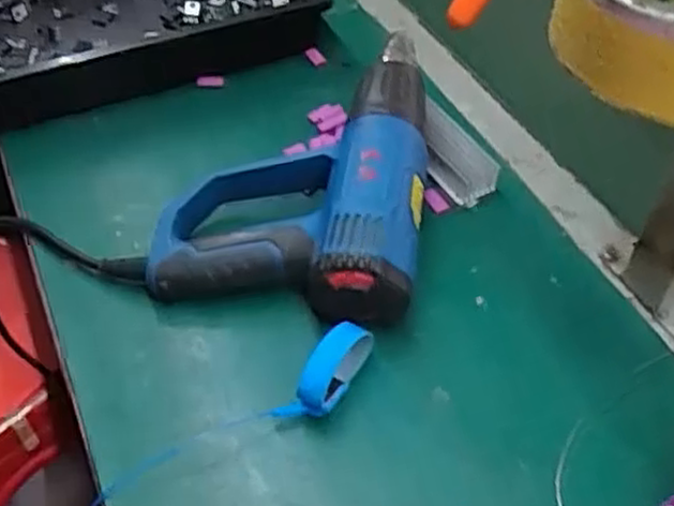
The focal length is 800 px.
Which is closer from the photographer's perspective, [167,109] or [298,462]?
[298,462]

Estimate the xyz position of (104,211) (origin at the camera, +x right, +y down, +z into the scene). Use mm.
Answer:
(-194, -35, 668)

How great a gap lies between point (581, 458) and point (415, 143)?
0.25 metres

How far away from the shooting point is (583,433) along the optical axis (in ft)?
1.76

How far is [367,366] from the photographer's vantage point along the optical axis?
0.57m

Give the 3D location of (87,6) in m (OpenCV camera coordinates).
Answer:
(-0.257, -0.254, 0.810)

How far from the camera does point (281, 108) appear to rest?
73.1 cm

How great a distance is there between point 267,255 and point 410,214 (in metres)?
0.11

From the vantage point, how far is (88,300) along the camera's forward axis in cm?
59.3

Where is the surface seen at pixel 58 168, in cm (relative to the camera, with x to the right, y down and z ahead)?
(-23.9, -7.3, 68.4)

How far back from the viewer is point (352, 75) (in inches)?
29.02

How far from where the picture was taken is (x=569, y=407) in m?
0.55

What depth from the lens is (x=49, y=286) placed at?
0.59 m

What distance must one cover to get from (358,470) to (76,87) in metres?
0.41

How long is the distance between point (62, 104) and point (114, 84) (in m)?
0.05

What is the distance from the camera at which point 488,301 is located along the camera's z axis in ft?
1.96

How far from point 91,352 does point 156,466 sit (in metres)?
0.11

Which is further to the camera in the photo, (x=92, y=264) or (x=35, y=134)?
(x=35, y=134)

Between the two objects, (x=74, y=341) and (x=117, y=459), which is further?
(x=74, y=341)

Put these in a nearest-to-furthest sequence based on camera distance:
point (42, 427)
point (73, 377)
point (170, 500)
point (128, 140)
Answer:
point (170, 500) < point (73, 377) < point (128, 140) < point (42, 427)

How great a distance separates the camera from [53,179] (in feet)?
2.23

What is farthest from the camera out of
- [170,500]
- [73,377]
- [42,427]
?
[42,427]

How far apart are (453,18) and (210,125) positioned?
44.8cm
